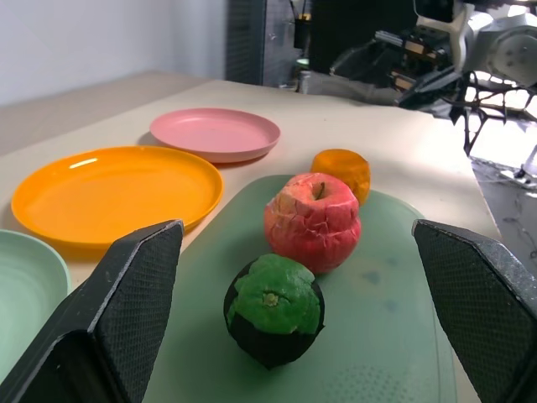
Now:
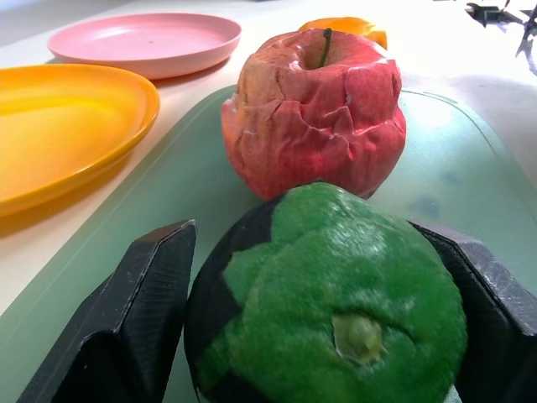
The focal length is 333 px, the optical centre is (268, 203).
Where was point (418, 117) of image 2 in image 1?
[388, 218]
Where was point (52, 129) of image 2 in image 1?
[152, 191]
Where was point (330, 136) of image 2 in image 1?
[316, 234]
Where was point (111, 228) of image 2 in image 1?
[192, 261]
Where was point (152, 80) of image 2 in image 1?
[214, 162]
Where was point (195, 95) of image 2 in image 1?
[243, 179]
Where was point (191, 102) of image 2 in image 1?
[240, 184]
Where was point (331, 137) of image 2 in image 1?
[316, 235]
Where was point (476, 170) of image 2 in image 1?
[412, 260]
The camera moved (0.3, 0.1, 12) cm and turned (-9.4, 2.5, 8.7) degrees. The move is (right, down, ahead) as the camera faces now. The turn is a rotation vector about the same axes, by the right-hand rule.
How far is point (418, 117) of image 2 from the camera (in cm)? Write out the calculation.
In image 1: (388, 218)
Lens distortion: small
Corrected for the turn = (388, 218) rotated by (9.4, -2.5, -8.7) degrees = (370, 146)
Shift in x = 370 - 418 = -48 px
Pixels from centre = 370 - 268 = 102 px
Depth = (focal length * move right - pixels from centre * move ahead) / shift = (333 * 0.3 - 102 * 12) / (-48) = (99.9 - 1224) / (-48) = -1124.1 / (-48) = 23.4 cm
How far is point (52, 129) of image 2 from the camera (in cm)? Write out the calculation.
In image 1: (152, 191)
Lens distortion: small
Corrected for the turn = (152, 191) rotated by (9.4, -2.5, -8.7) degrees = (129, 155)
Shift in x = 129 - 52 = 77 px
Pixels from centre = 129 - 268 = -139 px
Depth = (focal length * move right - pixels from centre * move ahead) / shift = (333 * 0.3 - (-139) * 12) / 77 = (99.9 - (-1668)) / 77 = 1767.9 / 77 = 23.0 cm
